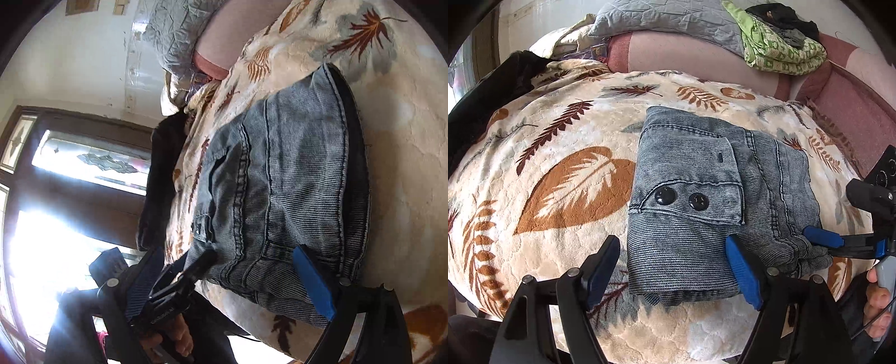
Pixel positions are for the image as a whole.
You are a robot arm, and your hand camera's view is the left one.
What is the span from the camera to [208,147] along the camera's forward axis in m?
0.257

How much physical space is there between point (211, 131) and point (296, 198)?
410 millimetres

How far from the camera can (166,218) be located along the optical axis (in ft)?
2.258

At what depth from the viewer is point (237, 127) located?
0.187 meters

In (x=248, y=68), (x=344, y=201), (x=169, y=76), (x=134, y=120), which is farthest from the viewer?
(x=134, y=120)

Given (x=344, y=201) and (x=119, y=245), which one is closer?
(x=344, y=201)

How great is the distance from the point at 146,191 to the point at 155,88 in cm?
82.2

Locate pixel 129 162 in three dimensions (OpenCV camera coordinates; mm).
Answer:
(-778, -277, 1199)

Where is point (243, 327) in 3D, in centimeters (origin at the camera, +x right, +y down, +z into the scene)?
(2.0, 15.9, 16.7)

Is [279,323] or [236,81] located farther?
[236,81]

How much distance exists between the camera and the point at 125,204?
1.104m

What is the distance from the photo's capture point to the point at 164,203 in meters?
0.698

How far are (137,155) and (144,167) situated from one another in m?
0.128

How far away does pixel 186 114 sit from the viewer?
2.779 ft

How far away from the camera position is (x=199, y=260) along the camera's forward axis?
17.7 cm

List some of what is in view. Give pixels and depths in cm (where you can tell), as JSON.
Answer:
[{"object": "pants", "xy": [294, 182], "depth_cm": 11.2}, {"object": "bright window", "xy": [70, 167]}]

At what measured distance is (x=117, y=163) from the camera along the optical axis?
1.146 m

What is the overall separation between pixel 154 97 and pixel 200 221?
127.2 centimetres
